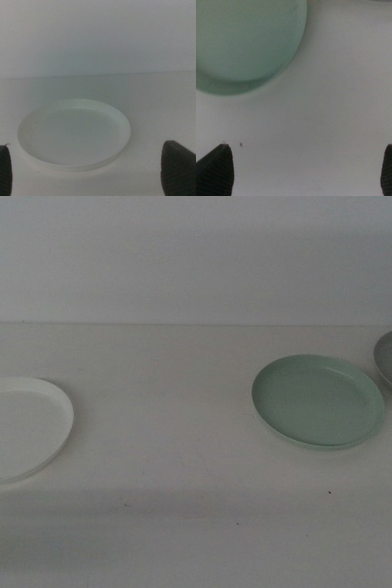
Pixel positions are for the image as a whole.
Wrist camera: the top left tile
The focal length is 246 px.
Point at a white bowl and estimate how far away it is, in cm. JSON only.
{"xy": [74, 133], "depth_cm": 42.5}
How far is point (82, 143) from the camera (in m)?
0.400
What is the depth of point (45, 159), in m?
0.370
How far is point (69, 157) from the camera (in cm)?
37.3
